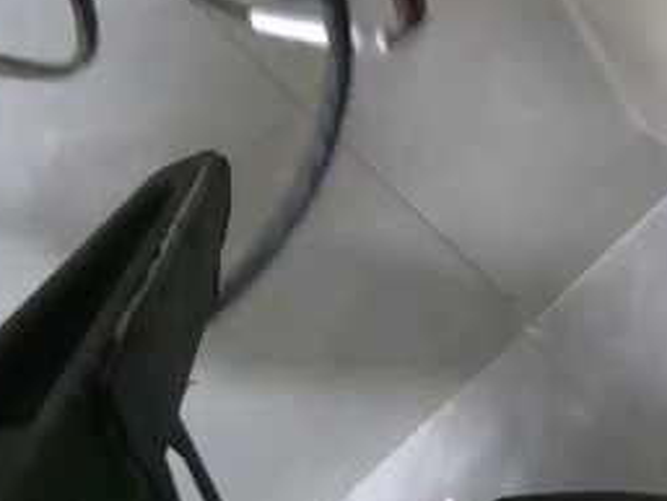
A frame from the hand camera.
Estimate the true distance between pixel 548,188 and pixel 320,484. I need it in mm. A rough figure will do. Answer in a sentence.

distance from pixel 548,188 to pixel 320,484 is roughly 401 millimeters

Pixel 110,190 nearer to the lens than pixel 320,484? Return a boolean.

True

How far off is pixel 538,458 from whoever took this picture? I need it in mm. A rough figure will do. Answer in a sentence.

The distance between the lens and pixel 538,458 is 804 millimeters.

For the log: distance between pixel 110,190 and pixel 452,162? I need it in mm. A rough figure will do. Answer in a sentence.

Between pixel 110,190 and pixel 452,162, the distance is 267 millimeters.

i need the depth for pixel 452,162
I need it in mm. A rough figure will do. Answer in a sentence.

In this image, the depth of pixel 452,162 is roughly 716 millimeters.

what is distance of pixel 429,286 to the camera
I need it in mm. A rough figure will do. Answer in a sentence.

In this image, the depth of pixel 429,286 is roughly 802 millimeters.

